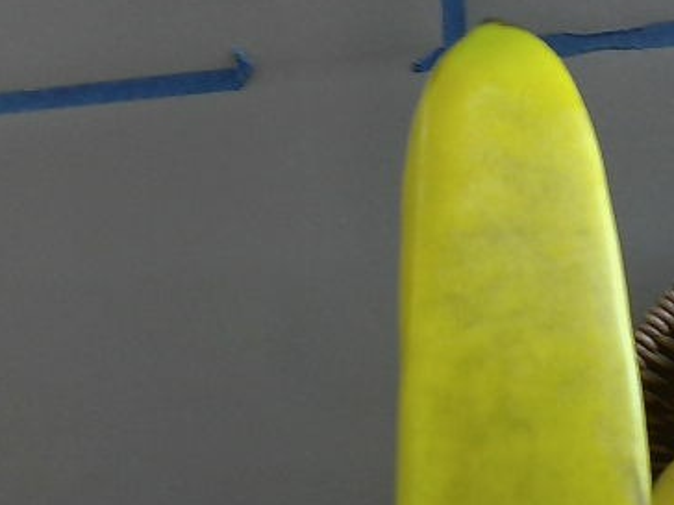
If you stretched a string from the spot at (384, 289) straight to the spot at (115, 217), how long would it be, in inches? Format: JSON
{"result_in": 4.9}
Tell me the distance between the camera and the spot at (49, 265). (Unit: inches) Format: JSON
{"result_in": 15.3}
Please identify which of the spot at (384, 289) and the spot at (54, 135) is nearest the camera. Format: JSON
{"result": "spot at (384, 289)"}
Measure the spot at (49, 265) to the spot at (54, 135), straight line. (Unit: inches) Format: JSON
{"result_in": 2.3}
2.6 inches — is the spot at (517, 182) closer than that to the camera? Format: JSON
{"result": false}
What is the depth separation between the spot at (619, 161) and the spot at (115, 217), the farther of the two, in inches? Format: JSON
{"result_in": 2.6}
